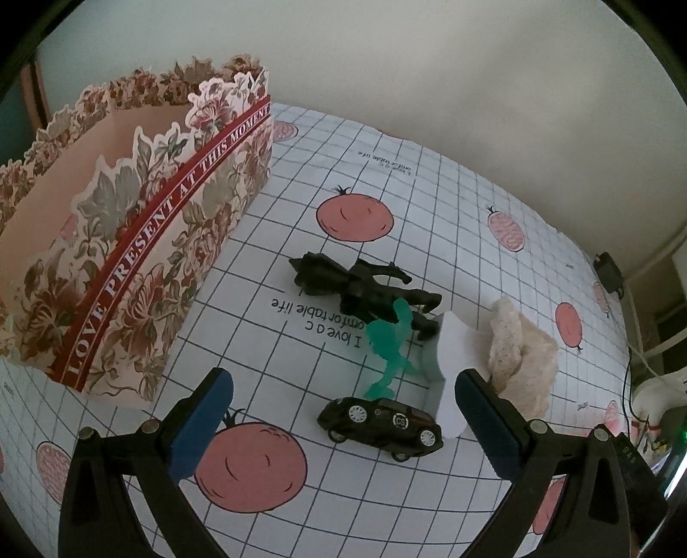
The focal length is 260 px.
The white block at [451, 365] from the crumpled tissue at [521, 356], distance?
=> 2.1 inches
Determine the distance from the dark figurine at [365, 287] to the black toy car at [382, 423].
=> 3.3 inches
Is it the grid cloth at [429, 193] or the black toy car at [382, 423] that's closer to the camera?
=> the black toy car
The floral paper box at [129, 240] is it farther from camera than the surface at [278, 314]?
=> nope
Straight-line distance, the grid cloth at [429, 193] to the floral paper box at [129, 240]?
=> 11.2 inches
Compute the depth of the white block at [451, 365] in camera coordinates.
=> 6.3 inches
